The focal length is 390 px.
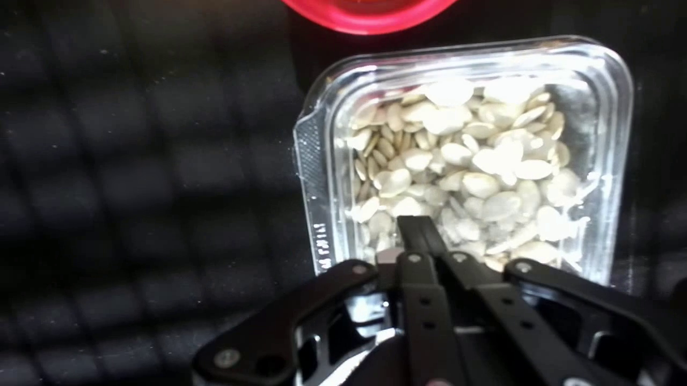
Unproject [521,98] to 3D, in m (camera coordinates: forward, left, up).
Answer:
(0.187, -0.084, 0.046)

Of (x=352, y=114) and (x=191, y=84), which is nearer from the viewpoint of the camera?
(x=352, y=114)

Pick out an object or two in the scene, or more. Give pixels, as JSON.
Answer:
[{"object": "clear lid", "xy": [474, 155]}]

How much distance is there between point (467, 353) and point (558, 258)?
142mm

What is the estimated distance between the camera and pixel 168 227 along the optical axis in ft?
0.884

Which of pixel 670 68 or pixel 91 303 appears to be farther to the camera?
pixel 91 303

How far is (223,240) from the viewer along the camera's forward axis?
271 millimetres

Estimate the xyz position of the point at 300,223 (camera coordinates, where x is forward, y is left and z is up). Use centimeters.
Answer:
(26.4, 3.0, -1.9)

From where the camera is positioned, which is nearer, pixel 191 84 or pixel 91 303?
pixel 191 84

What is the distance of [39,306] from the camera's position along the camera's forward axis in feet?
0.972

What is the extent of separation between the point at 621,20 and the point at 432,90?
0.396 feet

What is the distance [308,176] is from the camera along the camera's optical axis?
191 millimetres

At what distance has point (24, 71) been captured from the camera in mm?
236

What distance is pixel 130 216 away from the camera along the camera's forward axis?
268 mm

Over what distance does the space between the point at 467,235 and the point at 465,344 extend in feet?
0.393

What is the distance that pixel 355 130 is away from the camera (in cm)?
20.6

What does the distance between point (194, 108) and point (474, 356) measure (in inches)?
8.44

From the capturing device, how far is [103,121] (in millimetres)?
246
